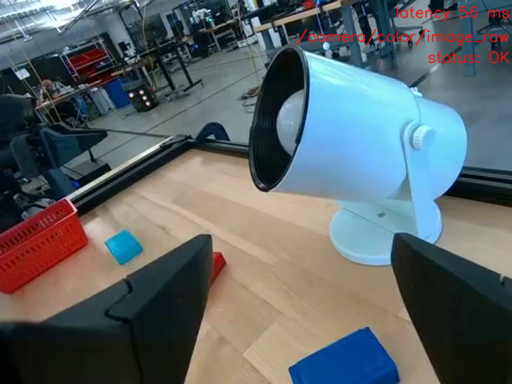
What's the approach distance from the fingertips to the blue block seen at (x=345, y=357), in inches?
Still 3 inches.
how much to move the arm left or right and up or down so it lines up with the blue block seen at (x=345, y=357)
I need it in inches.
About 1 inch to the right and 5 inches down.
